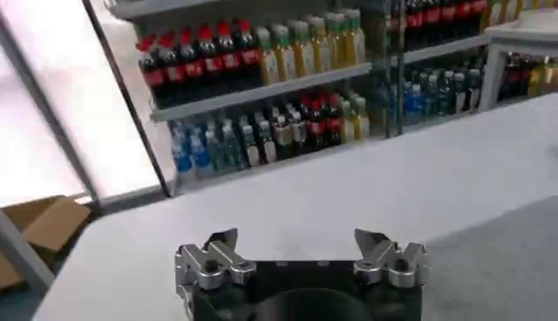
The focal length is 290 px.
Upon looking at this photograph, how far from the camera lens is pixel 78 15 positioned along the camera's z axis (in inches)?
55.27

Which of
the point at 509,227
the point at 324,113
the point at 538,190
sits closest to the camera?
the point at 509,227

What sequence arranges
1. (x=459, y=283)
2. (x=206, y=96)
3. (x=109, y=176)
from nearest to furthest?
(x=459, y=283) → (x=206, y=96) → (x=109, y=176)

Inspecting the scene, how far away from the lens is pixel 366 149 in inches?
16.66

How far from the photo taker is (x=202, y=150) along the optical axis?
1167mm

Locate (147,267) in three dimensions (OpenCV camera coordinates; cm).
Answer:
(-13.5, 10.5, 29.2)

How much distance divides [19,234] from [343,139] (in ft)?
3.791

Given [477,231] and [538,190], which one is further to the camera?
[538,190]

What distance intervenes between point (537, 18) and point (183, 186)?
1.400 metres

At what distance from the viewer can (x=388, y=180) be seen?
34.9 centimetres

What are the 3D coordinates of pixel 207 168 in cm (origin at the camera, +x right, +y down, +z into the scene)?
(-30.2, 1.9, 121.1)

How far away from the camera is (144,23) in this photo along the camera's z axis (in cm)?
123.1

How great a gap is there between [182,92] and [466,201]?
3.345ft

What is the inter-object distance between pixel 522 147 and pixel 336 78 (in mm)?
859

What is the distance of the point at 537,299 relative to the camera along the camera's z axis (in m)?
0.201

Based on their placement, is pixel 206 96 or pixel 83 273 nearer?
pixel 83 273

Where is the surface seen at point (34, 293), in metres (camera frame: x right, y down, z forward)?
(-1.177, 0.620, 1.372)

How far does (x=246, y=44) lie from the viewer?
3.451 ft

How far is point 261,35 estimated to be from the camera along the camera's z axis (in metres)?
1.057

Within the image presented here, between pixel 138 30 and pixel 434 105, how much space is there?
4.474 ft

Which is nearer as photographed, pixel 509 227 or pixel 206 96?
pixel 509 227

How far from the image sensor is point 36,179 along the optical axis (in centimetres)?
172.6

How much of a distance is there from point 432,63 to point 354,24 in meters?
0.555
